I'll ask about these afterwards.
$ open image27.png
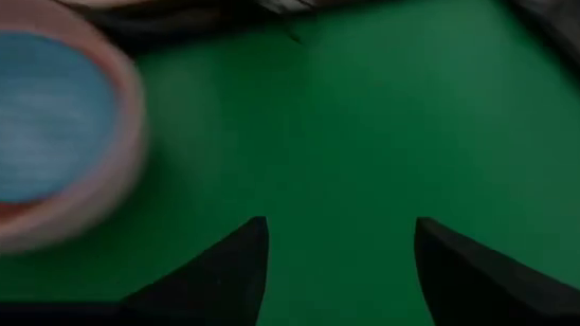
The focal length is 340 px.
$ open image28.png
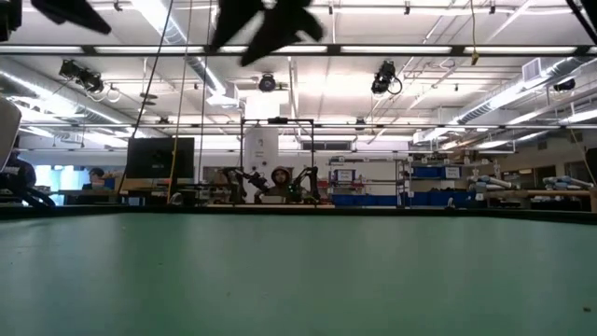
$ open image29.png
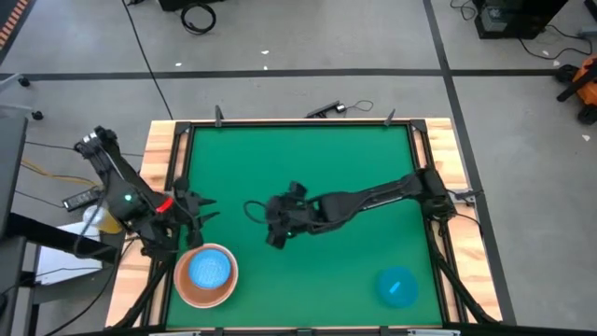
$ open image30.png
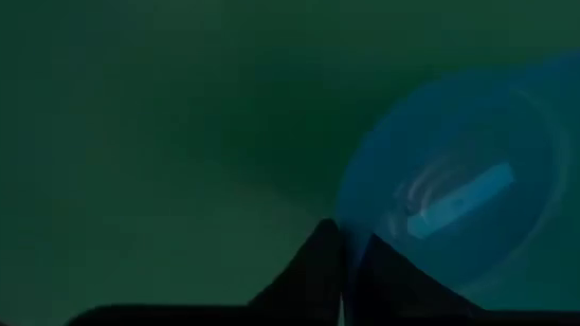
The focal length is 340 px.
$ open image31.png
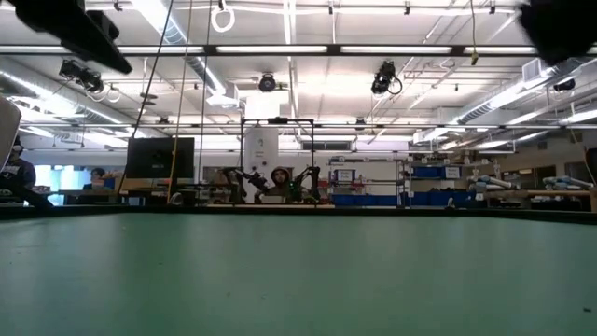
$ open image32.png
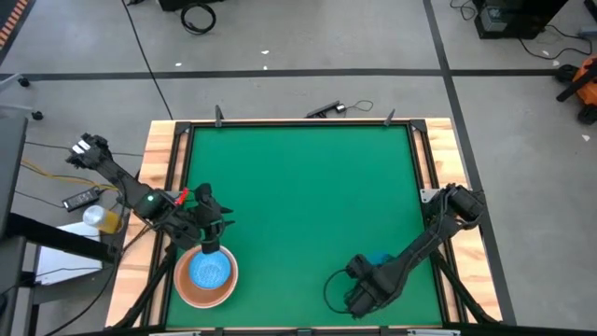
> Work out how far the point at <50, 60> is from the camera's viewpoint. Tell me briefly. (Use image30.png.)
Maybe 12.6 centimeters.
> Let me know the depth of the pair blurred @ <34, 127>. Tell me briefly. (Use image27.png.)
Looks like 24.3 centimeters.
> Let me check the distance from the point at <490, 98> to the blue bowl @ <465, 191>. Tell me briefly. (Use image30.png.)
They're about 3.6 centimeters apart.
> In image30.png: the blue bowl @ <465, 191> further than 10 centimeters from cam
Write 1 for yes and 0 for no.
1
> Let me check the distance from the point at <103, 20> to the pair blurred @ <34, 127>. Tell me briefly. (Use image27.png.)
Around 19.9 centimeters.
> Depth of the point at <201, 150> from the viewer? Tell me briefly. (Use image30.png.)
Roughly 13.8 centimeters.
